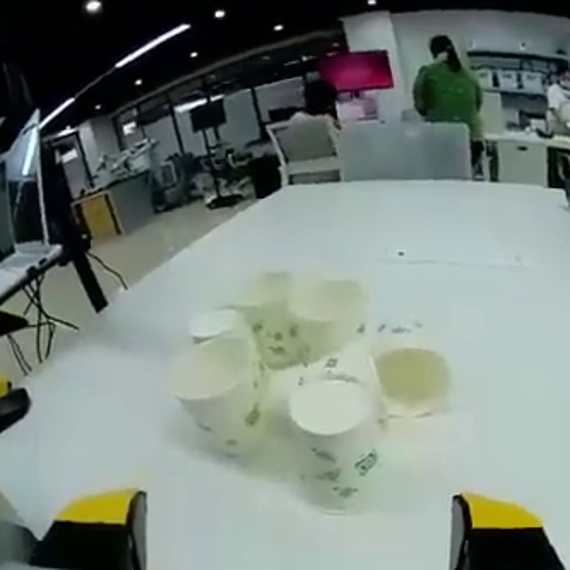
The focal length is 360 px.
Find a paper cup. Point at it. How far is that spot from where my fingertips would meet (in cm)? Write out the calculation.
Where the fingertips would meet: at (326, 470), depth ≈ 12.8 cm
Paper cup: at (216, 380), depth ≈ 26.7 cm
Forward = object depth - fingertip depth = 26.7 - 12.8 = 13.9 cm
Right of the fingertips ≈ -7.2 cm
Down from the fingertips ≈ -1.2 cm
Straight-line distance = sqrt(forward^2 + right^2 + down^2) = sqrt(13.9^2 + (-7.2)^2 + (-1.2)^2) = 15.7 cm
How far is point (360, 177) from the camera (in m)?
1.122
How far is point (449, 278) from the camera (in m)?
0.484
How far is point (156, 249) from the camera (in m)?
3.394
